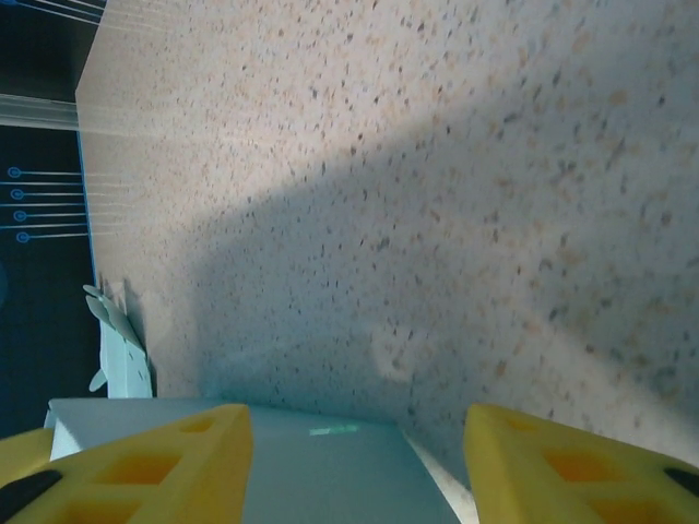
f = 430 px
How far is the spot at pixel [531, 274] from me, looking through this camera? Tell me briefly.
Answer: 113 millimeters.
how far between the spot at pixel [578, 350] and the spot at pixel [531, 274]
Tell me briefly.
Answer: Approximately 22 millimeters.
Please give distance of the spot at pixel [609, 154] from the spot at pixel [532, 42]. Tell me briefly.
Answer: Straight line: 35 millimeters.
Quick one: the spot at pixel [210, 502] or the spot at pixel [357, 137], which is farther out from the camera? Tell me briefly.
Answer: I think the spot at pixel [357, 137].
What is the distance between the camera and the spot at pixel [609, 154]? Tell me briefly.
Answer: 95 millimeters from the camera.
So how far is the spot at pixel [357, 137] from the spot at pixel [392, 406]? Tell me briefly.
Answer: Close to 103 millimeters.
